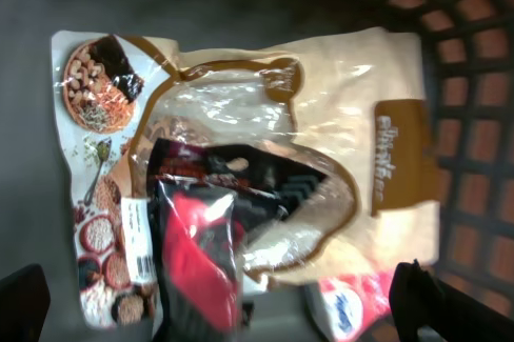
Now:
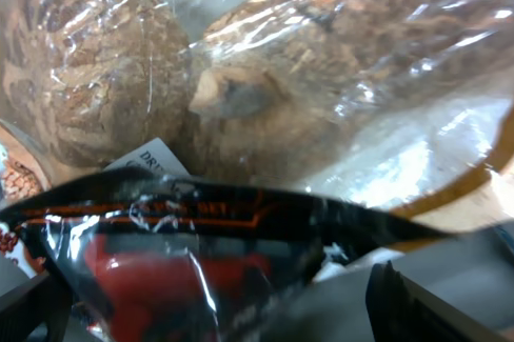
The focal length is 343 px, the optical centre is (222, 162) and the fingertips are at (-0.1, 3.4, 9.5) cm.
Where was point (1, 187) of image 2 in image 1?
[94, 188]
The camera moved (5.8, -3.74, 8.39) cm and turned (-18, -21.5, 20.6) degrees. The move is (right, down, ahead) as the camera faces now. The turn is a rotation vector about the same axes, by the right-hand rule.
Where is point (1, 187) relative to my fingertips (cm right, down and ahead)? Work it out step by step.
Same point in image 1: (94, 188)
Lens distortion: small
Corrected for the turn = (94, 188) rotated by (18, 21.5, -20.6) degrees = (223, 101)
Parallax in x = 223 − 1 = 222 px
Pixels from centre = 223 − 222 = 1 px
Depth = (focal length × move right − pixels from centre × move ahead) ÷ parallax = (343 × 5.8 − 1 × 8.39) ÷ 222 = (1989.4 − 8.39) ÷ 222 = 1981.01 ÷ 222 = 8.9 cm
Right of the camera = (x − centre x) × depth ÷ focal length = (1 − 222) × 8.9 ÷ 343 = -5.7 cm
Down from the camera = (y − centre y) × depth ÷ focal length = (187 − 162) × 8.9 ÷ 343 = 0.6 cm
From the fingertips = (right, down, depth) − fingertips = (-5.7, 0.6, 8.9) − (-0.1, 3.4, 9.5) = (-5.6, -2.8, -0.6) cm
Would closing now pinch that exact spot? no
